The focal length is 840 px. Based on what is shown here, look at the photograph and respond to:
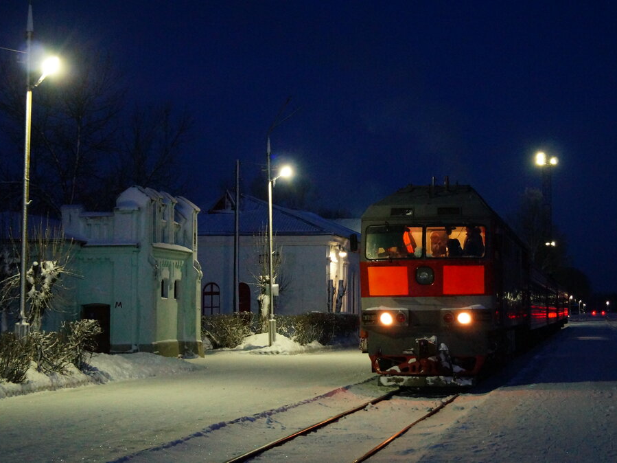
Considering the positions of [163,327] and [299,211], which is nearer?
[163,327]

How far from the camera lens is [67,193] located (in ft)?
144

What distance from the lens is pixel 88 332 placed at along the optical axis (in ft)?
63.6

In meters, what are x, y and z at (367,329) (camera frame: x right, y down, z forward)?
(1.23, 2.03, 17.32)

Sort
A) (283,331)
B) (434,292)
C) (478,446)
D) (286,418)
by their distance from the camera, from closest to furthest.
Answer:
(478,446) < (286,418) < (434,292) < (283,331)

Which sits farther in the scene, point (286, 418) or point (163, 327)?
point (163, 327)

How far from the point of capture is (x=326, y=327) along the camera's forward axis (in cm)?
3719

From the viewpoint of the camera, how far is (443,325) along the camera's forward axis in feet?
55.2

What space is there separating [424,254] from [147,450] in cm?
885

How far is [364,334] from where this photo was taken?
17.6 m

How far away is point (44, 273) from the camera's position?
71.0 ft

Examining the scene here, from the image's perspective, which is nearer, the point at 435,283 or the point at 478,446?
the point at 478,446

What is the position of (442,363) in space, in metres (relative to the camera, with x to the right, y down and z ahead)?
(2.69, 2.65, 16.74)

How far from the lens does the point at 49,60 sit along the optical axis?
674 inches

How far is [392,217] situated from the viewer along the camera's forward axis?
17811 mm

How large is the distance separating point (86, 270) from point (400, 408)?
15.2 metres

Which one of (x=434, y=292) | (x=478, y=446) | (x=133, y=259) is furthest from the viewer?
(x=133, y=259)

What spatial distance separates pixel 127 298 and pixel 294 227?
76.8 ft

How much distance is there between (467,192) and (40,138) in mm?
29391

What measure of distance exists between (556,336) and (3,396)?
118 feet

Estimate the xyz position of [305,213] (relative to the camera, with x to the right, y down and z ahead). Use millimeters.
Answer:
(-178, -1221, 56285)

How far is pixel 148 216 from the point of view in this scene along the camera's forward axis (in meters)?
27.0

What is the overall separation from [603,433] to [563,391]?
17.8 feet
